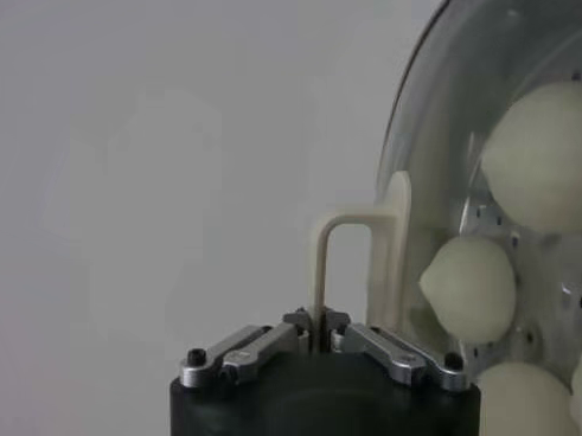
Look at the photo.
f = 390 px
Prompt: Where along the depth axis is the spot at pixel x=480, y=275, counting from the camera?
Response: 23.2 cm

Prompt: 90 cm: is the spot at pixel x=166, y=203 farther than that from the camera? Answer yes or no.
Response: no

Prompt: depth of the spot at pixel x=110, y=267
Response: 51.6 cm

Prompt: Who's closer to the camera, the spot at pixel x=452, y=279 or the spot at pixel x=253, y=250?
Response: the spot at pixel x=452, y=279

Prompt: Compute the depth of the spot at pixel x=152, y=306 in camera coordinates.
Response: 52.7 cm

